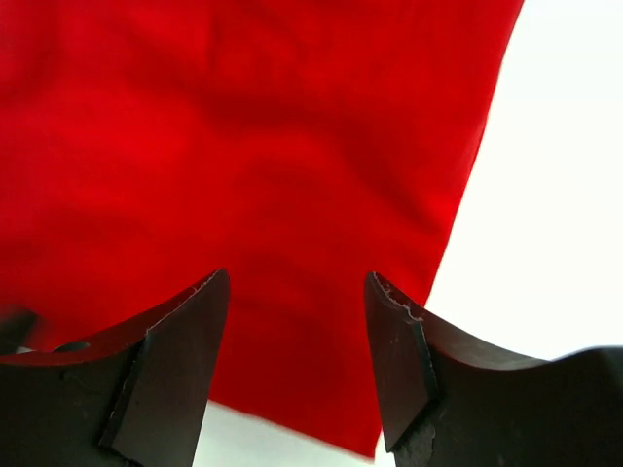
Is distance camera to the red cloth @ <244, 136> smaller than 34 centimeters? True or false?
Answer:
True
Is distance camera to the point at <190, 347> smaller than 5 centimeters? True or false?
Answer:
False
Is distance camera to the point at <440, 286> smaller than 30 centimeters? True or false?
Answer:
True
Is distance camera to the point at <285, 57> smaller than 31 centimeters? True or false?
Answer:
True
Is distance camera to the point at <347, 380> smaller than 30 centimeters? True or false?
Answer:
True
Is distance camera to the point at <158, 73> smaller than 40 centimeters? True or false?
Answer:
True
